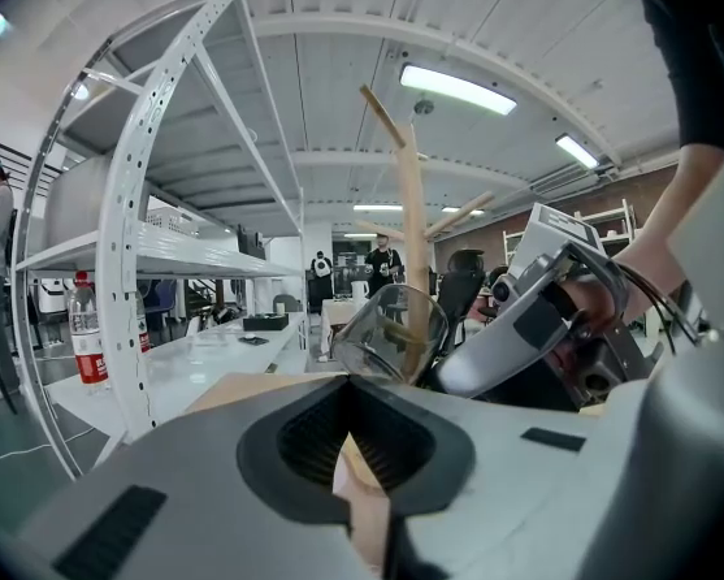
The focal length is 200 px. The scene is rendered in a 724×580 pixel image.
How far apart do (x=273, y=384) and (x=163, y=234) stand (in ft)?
1.012

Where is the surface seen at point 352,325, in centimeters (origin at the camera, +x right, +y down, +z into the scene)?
(-0.5, 2.0, 11.1)

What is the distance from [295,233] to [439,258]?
456.5 cm

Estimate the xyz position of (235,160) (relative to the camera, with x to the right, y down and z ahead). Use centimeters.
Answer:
(-50.2, -52.4, 60.6)

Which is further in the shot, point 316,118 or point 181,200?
point 316,118

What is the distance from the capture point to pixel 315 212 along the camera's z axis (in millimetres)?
4429

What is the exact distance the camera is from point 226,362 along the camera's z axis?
2.015 feet

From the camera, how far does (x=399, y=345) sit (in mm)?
96

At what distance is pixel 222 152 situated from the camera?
53.8 centimetres

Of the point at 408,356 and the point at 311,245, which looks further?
the point at 311,245

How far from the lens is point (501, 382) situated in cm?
8.2

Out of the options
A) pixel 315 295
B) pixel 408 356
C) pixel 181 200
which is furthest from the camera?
pixel 315 295

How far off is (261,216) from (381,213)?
12.279 ft

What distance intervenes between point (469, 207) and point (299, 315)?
1.863m

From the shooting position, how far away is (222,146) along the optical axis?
0.503m

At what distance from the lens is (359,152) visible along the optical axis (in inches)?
101.21

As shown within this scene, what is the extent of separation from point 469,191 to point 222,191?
4658 millimetres

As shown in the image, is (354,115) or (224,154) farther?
(354,115)

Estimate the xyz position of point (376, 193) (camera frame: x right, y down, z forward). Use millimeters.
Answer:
(338, -2116, 4021)

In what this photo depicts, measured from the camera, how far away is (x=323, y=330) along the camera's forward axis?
218.6cm

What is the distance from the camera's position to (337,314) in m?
2.197

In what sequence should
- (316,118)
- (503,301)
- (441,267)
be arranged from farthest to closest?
1. (441,267)
2. (316,118)
3. (503,301)

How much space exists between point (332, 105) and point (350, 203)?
9.269ft
